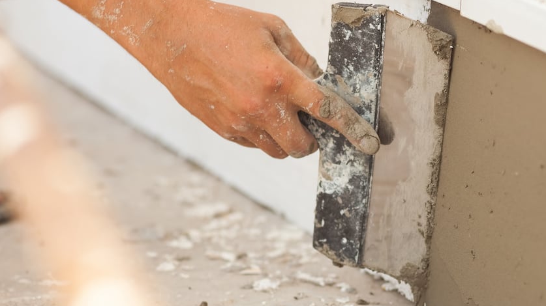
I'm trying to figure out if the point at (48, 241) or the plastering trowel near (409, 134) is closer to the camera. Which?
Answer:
the plastering trowel near (409, 134)
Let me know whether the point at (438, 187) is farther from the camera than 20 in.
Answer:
yes
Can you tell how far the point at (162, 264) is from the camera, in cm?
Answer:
112.0 cm
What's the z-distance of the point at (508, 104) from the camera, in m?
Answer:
0.903 m
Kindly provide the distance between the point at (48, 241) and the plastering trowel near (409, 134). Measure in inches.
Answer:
15.2 in
